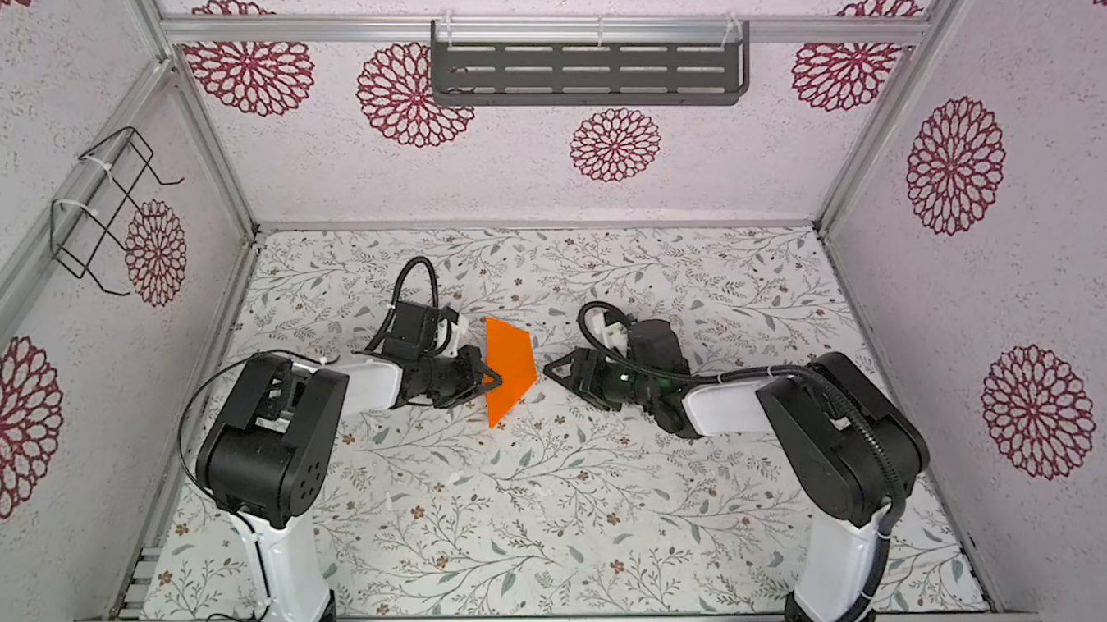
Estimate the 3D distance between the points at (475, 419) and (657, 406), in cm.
31.7
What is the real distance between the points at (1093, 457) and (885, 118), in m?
0.60
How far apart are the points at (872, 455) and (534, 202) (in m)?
0.87
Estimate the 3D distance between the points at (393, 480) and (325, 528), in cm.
11.2
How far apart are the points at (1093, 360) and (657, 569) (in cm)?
58.2
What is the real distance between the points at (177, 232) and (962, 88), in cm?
126.7
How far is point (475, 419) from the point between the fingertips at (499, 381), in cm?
7.3
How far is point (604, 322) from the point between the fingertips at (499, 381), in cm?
19.2
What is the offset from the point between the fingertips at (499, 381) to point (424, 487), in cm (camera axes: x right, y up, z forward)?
-10.8, -14.5, -7.6
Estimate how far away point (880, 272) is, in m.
1.12
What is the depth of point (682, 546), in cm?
84.5
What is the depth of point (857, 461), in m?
0.51
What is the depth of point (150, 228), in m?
0.96
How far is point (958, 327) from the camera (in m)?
0.93
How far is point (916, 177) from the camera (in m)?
1.02
